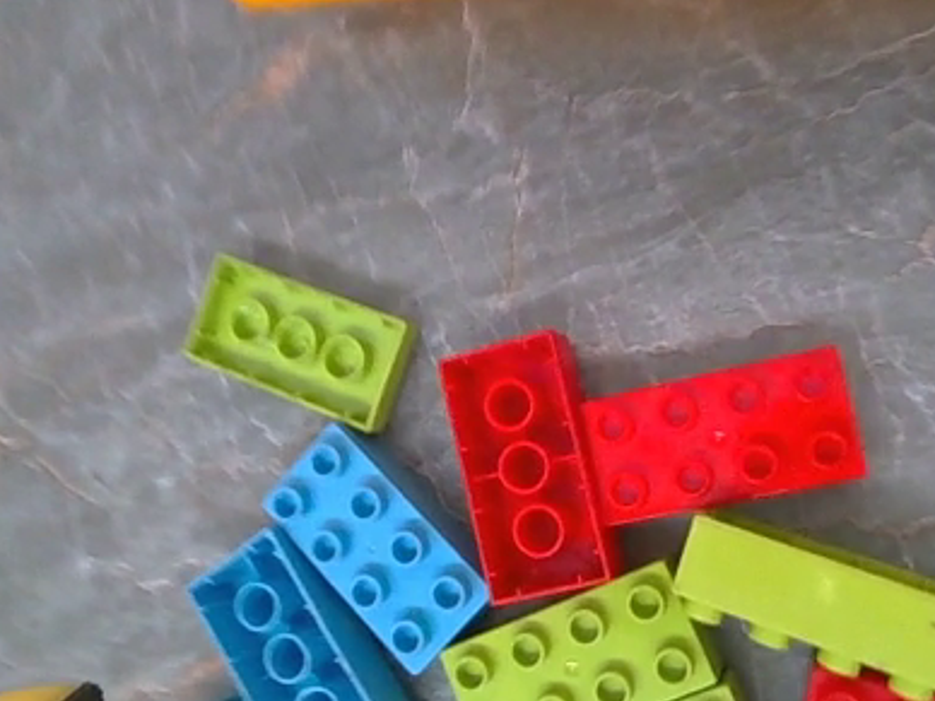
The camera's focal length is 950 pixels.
Q: What gripper opening do I need for the lime green brick at (316, 348) (centimeters)?
A: 3.2
Q: What's the overall length of the blue brick at (360, 514) (centimeters)?
A: 6.2
Q: How far are the lime green brick at (316, 348) and the lime green lego at (618, 649) from each other (centimeters)?
A: 11.7
Q: The blue brick at (360, 514) less wide than 2 cm?
A: No
Q: what is distance of the blue brick at (360, 514) to the camera
I need it in centimeters.
A: 24.8
